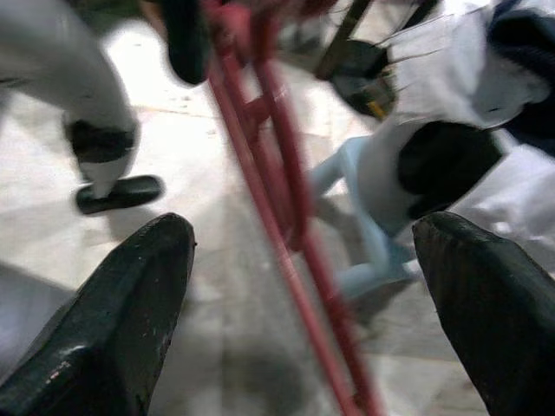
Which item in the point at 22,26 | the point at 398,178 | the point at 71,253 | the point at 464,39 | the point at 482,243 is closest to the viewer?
the point at 482,243

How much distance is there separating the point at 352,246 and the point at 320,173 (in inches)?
9.79

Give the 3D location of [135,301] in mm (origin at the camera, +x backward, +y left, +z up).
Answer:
(-63, 26, -18)

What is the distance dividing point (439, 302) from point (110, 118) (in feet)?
1.505

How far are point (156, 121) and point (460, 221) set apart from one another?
875 mm

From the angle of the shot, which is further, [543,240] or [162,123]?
[162,123]

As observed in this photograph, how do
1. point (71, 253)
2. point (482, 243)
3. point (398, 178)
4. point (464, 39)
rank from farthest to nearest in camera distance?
point (71, 253) > point (398, 178) > point (464, 39) > point (482, 243)

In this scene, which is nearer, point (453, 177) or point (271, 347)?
point (453, 177)

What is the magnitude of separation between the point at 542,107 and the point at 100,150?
51.1 centimetres

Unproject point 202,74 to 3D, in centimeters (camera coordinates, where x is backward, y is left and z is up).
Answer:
(-13.7, 3.0, 5.1)

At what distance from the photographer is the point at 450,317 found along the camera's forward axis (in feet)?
0.277

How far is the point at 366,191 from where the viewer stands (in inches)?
24.70

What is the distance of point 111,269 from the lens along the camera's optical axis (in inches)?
2.67

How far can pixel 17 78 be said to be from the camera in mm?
320

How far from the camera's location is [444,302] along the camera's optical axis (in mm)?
87

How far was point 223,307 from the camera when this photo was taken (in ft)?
2.567

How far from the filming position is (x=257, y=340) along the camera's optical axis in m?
0.792

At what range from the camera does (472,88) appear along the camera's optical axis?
0.346 metres

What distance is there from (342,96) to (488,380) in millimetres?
1053

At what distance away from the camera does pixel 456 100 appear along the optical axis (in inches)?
14.04

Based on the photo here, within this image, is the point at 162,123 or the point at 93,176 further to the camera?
the point at 162,123

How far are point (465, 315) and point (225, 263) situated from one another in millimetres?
756

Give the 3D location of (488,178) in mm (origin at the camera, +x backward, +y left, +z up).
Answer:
(-344, -208, 26)
